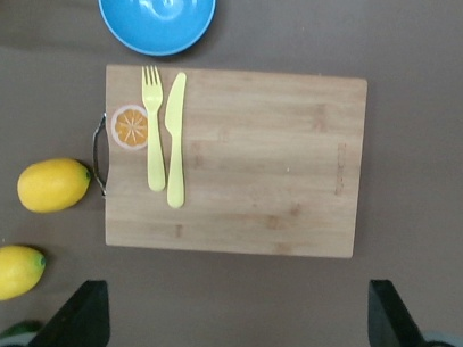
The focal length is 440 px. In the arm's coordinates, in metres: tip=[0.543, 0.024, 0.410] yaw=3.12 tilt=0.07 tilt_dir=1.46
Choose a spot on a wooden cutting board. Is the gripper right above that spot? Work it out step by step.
Wooden cutting board: pixel (272, 141)
Where the gripper would land: (261, 123)
Gap right in the picture ≈ 0.014 m
Gap up in the picture ≈ -0.024 m
Picture right, in the arm's axes = (cos(yaw), sin(yaw)) = (cos(3.12), sin(3.12)) = (-1.000, 0.022)
Picture up, in the arm's axes = (-sin(yaw), cos(yaw)) = (-0.022, -1.000)
Move = gap right × picture right + gap up × picture up = 0.014 × (-1.000, 0.022) + (-0.024) × (-0.022, -1.000) = (-0.013, 0.024) m
New position = tip + move = (0.543, 0.024) + (-0.013, 0.024) = (0.530, 0.048) m
Length of the move = √((-0.013)² + 0.024²) = 0.027 m
Lined up (within 0.02 m)? 0.027 ≥ 0.02, so no
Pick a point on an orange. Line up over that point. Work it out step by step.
Orange: pixel (129, 123)
Where the gripper would land: (261, 123)
Gap right in the picture ≈ -0.167 m
Gap up in the picture ≈ 0.004 m
Picture right, in the arm's axes = (cos(yaw), sin(yaw)) = (cos(3.12), sin(3.12)) = (-1.000, 0.022)
Picture up, in the arm's axes = (-sin(yaw), cos(yaw)) = (-0.022, -1.000)
Move = gap right × picture right + gap up × picture up = -0.167 × (-1.000, 0.022) + 0.004 × (-0.022, -1.000) = (0.167, -0.008) m
New position = tip + move = (0.543, 0.024) + (0.167, -0.008) = (0.710, 0.016) m
Length of the move = √(0.167² + (-0.008)²) = 0.167 m
Lined up to begin with (within 0.02 m)? 0.167 ≥ 0.02, so no
